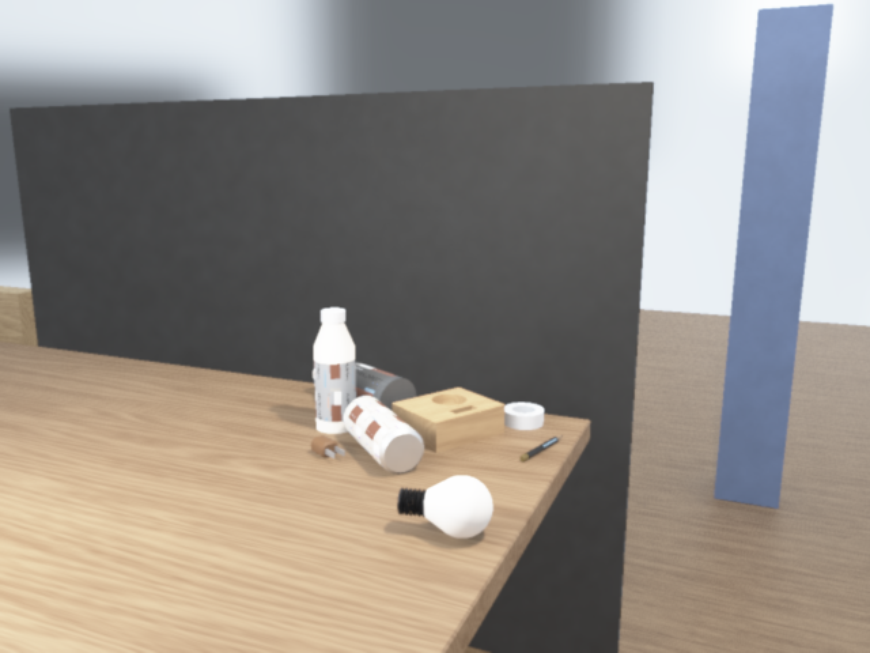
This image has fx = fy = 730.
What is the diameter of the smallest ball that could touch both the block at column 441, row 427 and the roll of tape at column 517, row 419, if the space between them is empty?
19 mm
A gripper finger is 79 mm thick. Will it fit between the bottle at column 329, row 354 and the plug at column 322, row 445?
no
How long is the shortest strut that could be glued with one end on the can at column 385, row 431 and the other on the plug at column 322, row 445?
22 mm
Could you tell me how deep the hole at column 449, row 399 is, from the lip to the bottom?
13 mm
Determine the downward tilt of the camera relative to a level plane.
12°
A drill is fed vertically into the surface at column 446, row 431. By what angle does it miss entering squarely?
90°
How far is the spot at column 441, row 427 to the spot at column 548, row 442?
132 mm
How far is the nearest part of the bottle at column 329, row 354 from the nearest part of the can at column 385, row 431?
20 mm
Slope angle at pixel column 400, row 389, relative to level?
90°
